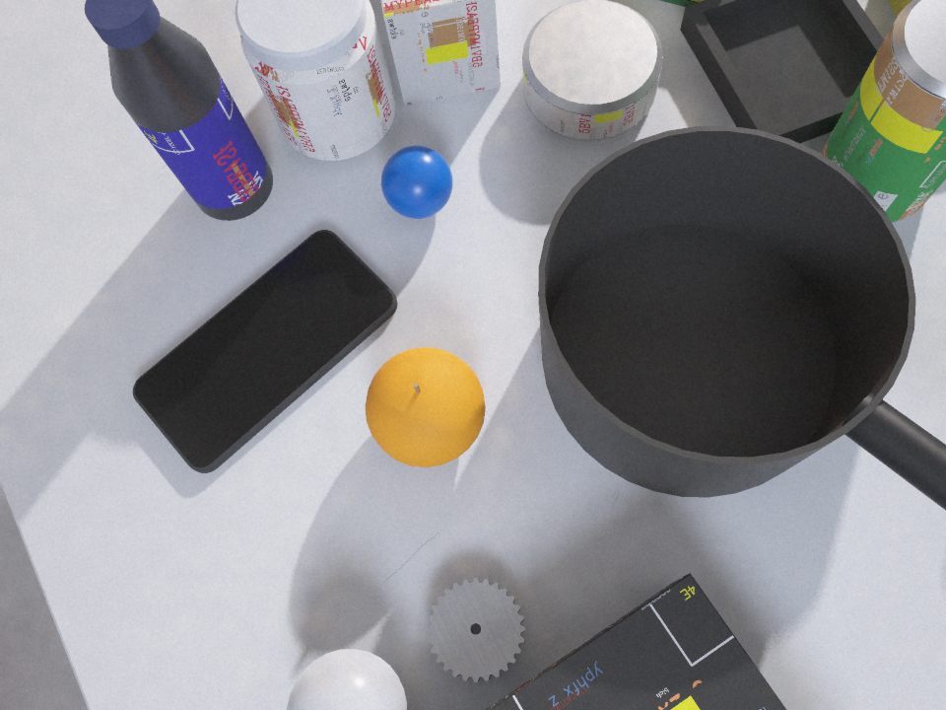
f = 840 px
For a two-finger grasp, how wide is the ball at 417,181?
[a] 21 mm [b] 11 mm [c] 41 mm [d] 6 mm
[c]
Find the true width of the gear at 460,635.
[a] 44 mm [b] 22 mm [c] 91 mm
[a]
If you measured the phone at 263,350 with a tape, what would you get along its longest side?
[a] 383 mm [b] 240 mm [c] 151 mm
[c]
